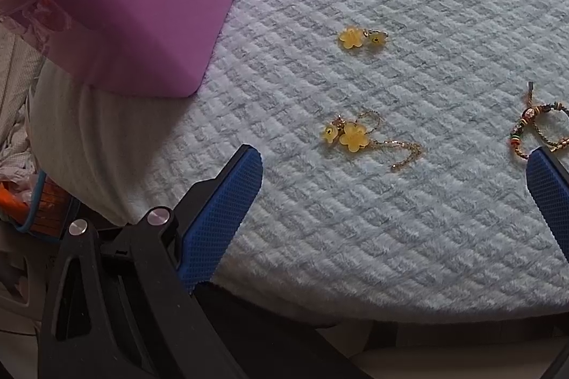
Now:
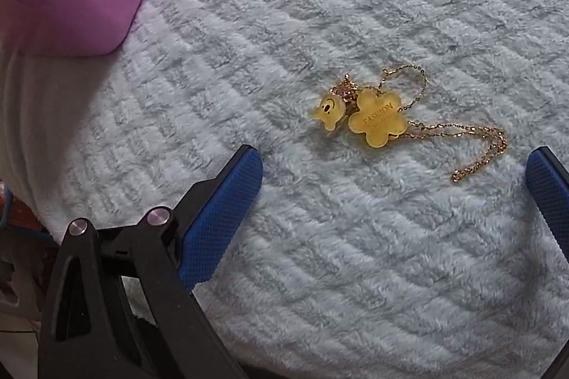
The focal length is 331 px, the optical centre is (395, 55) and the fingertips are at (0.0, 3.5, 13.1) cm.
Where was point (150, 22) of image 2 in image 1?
[218, 79]
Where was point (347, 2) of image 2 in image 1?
[340, 76]
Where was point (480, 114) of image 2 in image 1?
[408, 136]
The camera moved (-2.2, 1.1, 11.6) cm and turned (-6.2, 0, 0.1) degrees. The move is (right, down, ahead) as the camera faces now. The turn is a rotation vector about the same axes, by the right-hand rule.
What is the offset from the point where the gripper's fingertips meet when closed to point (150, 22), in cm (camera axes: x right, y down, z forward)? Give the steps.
In image 1: (218, 79)
Lens distortion: too large to triangulate
Depth ≈ 14.0 cm
Right of the camera ≈ -13.0 cm
Down from the camera ≈ -1.8 cm
From the fingertips = (right, down, depth) − fingertips = (-13.0, -1.8, 14.0) − (0.0, 3.5, 13.1) = (-13.0, -5.3, 0.9) cm
Between the fingers? no
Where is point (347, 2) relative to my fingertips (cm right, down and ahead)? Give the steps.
In image 1: (340, 76)
Lens distortion: small
Corrected for the turn = (340, 76) rotated by (6.2, 0, -0.1) degrees = (340, 40)
Parallax in y = 40 − 2 = 38 px
Pixels from centre = 40 − 55 = -15 px
Depth = (focal length × move down − pixels from centre × move ahead) / parallax = (331 × 1.1 − (-15) × 11.6) / 38 = (364.1 − (-174)) / 38 = 538.1 / 38 = 14.2 cm
Right of the camera = (x − centre x) × depth / focal length = (347 − 395) × 14.2 / 331 = -2.1 cm
Down from the camera = (y − centre y) × depth / focal length = (2 − 55) × 14.2 / 331 = -2.3 cm
From the fingertips = (right, down, depth) − fingertips = (-2.1, -2.3, 14.2) − (0.0, 3.5, 13.1) = (-2.1, -5.8, 1.1) cm
Between the fingers? no
